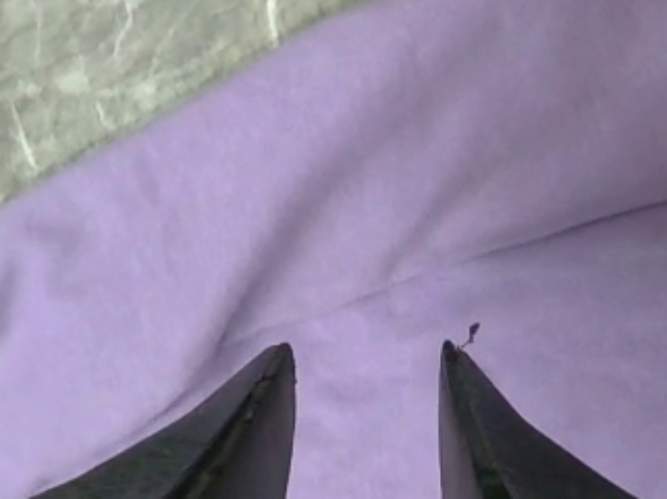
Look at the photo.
Prompt: If the gripper were to line up with the lavender cloth at pixel column 564, row 146, would it shift left or right? Format: JSON
Response: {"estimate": "right"}

Prompt: How far past the fingertips, in the pointing direction, is the lavender cloth at pixel column 564, row 146? Give it in inches. Format: JSON
Response: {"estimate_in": 2.3}

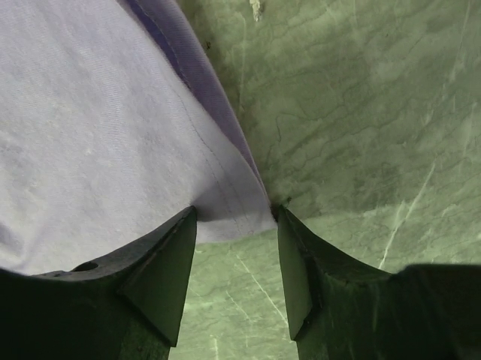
Prompt: If the gripper were to line up with the cloth at pixel column 116, row 142, would it shift left or right? Format: JSON
Response: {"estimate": "left"}

Prompt: How far past the fingertips, in the pointing direction, is the cloth at pixel column 116, row 142? Give it in inches. Format: JSON
Response: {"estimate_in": 0.6}

